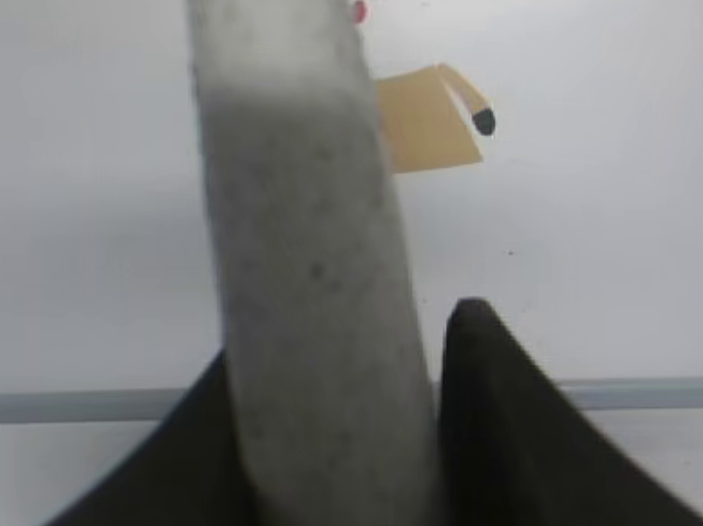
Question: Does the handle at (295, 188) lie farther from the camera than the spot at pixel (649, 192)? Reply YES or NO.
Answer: NO

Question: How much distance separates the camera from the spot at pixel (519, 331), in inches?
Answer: 8.7 inches

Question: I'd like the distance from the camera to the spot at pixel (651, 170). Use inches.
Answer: 8.2 inches

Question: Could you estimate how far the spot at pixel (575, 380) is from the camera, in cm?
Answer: 22.5 centimeters

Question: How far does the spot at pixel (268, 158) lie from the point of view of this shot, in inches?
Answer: 3.0 inches

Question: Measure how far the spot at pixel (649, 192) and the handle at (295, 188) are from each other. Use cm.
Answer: 15.4 centimeters

